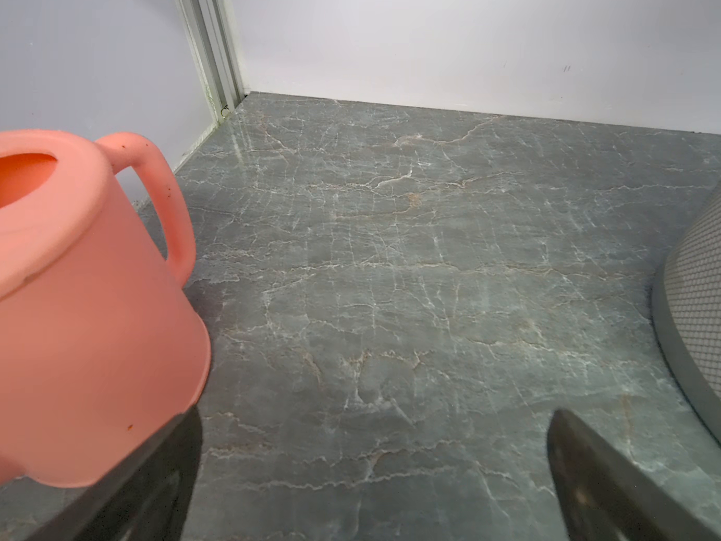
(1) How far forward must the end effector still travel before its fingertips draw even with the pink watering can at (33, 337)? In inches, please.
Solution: 0.9 in
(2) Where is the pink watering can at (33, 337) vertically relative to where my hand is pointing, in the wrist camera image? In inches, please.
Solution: 0.5 in up
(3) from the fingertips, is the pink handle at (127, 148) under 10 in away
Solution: yes
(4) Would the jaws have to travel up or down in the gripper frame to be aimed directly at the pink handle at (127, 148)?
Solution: up
